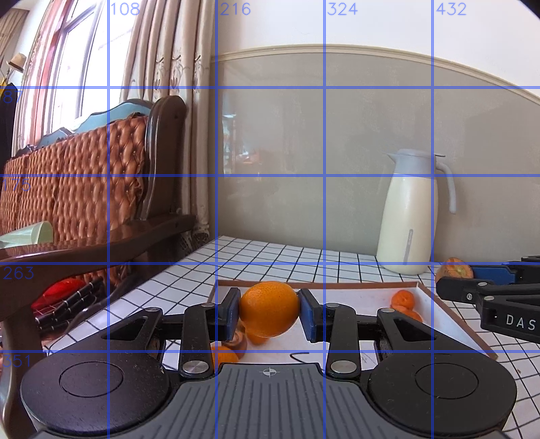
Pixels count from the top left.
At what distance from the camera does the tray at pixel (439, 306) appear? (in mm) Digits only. 300
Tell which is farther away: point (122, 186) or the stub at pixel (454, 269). point (122, 186)
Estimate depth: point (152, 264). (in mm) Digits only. 556
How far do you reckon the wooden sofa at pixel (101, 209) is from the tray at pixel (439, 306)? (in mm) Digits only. 779
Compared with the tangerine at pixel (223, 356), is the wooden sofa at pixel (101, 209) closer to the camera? no
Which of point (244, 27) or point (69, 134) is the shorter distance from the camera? point (244, 27)
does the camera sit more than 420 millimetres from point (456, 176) yes
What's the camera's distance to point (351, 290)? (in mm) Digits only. 363
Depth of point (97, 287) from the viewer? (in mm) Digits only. 535
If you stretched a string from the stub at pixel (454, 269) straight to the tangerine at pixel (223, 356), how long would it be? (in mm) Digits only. 224
